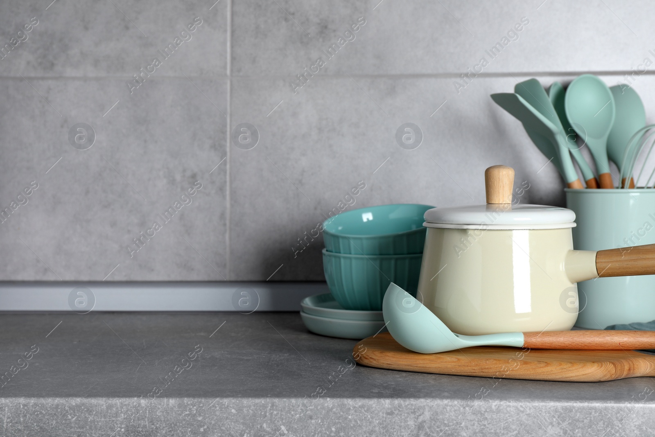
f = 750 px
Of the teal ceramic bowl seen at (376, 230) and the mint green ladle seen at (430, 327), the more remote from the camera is the teal ceramic bowl.
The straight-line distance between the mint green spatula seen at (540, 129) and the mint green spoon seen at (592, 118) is 8 cm.
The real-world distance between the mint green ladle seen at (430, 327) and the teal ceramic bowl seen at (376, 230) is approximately 26 cm.
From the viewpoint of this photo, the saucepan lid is 77 cm away.
